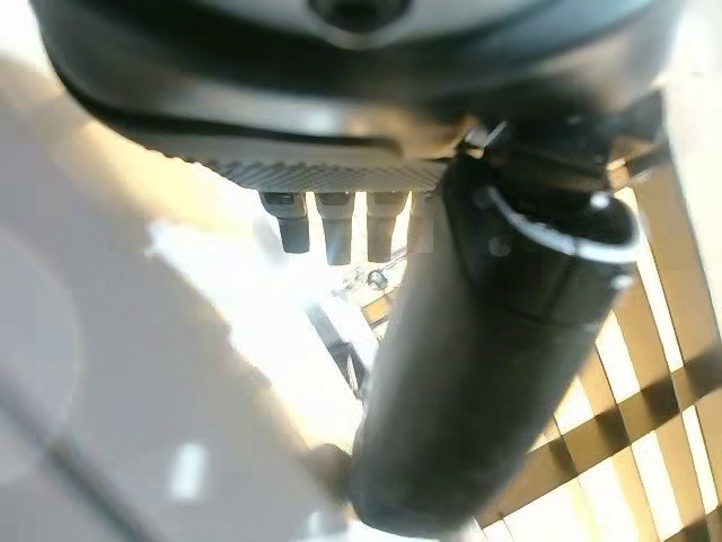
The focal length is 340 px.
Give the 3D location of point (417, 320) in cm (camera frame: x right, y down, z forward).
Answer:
(0.9, 0.6, 6.5)

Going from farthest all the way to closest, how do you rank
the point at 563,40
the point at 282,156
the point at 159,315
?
the point at 159,315
the point at 282,156
the point at 563,40

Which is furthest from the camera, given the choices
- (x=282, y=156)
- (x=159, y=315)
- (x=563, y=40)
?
(x=159, y=315)

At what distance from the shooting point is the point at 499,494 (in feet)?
0.266

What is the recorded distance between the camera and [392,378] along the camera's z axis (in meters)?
0.074

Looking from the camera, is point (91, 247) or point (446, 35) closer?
point (446, 35)

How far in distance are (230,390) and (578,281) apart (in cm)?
8.9

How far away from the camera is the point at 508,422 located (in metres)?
0.065

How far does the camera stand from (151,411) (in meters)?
0.081

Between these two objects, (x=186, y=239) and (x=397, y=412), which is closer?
(x=397, y=412)

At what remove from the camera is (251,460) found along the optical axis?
94mm

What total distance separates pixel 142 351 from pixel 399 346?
2.42 inches

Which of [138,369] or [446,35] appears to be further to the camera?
[138,369]

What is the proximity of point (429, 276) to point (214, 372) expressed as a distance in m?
0.068

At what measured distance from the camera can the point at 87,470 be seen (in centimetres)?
7.6

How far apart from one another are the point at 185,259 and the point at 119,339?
30mm

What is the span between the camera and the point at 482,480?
0.075 m

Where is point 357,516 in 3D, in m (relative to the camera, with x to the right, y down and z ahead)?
(-0.005, 0.070, 0.106)

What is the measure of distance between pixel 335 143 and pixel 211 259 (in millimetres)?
73

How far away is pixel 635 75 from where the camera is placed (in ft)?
0.153

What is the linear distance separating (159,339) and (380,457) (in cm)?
6.1

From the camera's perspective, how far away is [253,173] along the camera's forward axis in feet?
0.251

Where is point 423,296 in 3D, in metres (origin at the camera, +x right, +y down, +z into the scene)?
(0.009, 0.001, 0.063)
